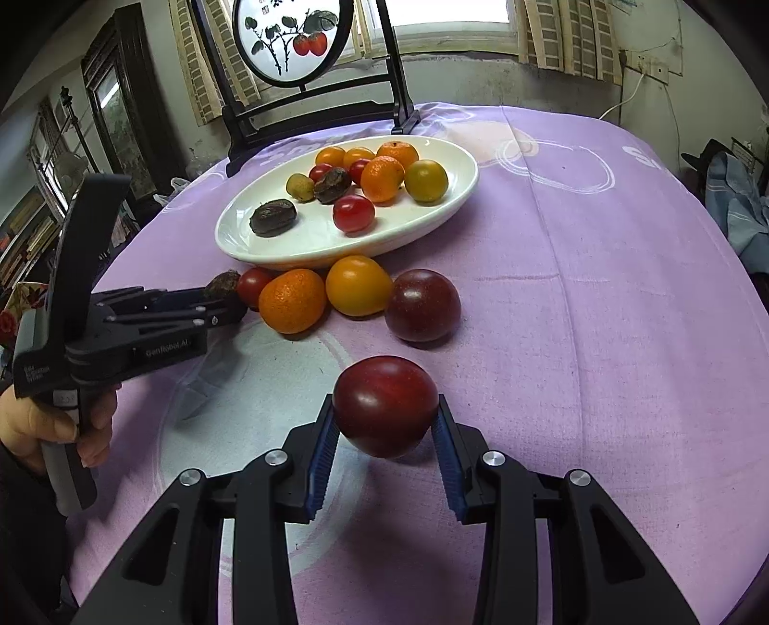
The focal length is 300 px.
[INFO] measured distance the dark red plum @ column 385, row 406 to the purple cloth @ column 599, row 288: 167 millimeters.
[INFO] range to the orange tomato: 168 millimeters.
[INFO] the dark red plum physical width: 39 millimeters.
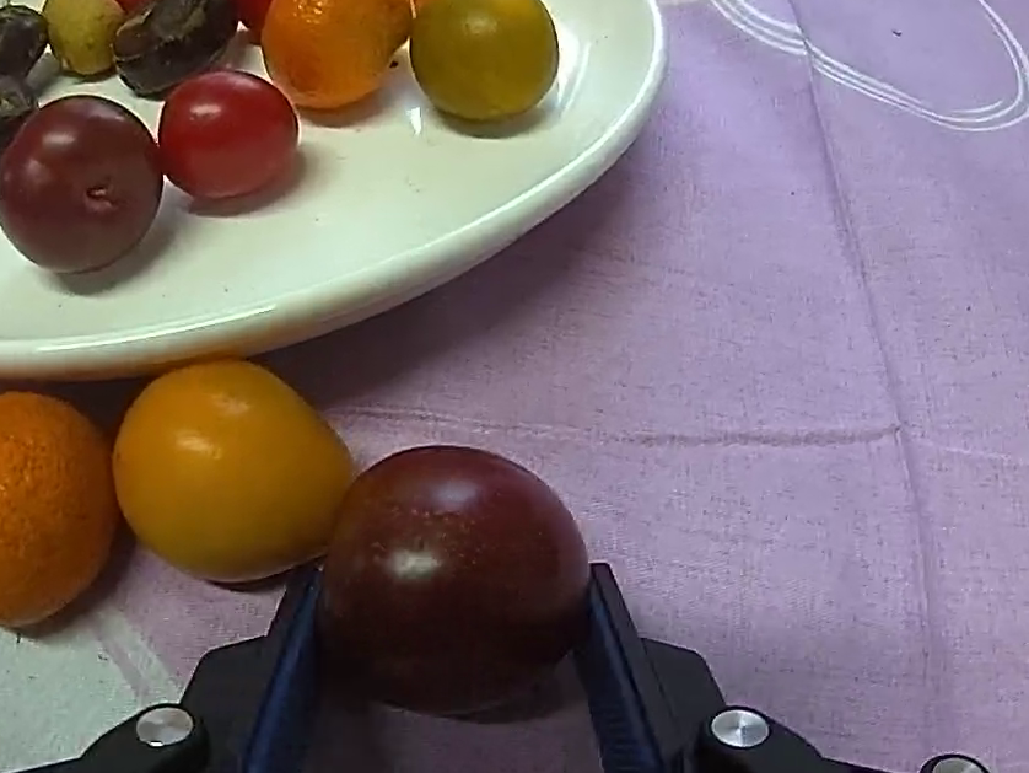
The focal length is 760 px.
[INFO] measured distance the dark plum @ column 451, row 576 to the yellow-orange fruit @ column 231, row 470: 38 millimeters.
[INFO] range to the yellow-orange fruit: 112 millimeters.
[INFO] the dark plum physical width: 37 millimeters.
